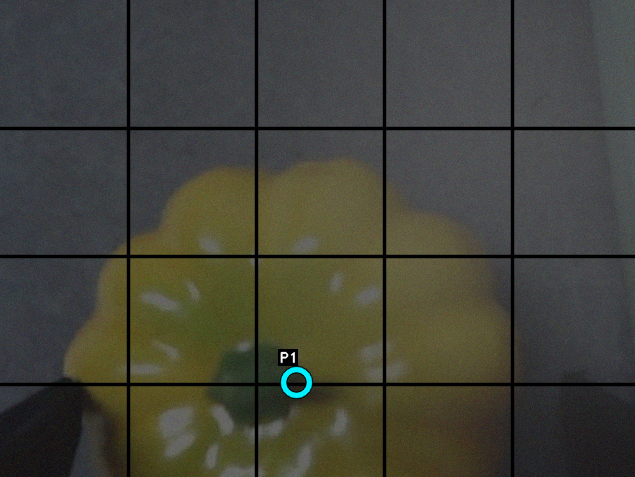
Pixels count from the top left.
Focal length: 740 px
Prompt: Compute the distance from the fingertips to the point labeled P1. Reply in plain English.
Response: The distance separating the point labeled P1 from the fingertips is 2.2 cm.

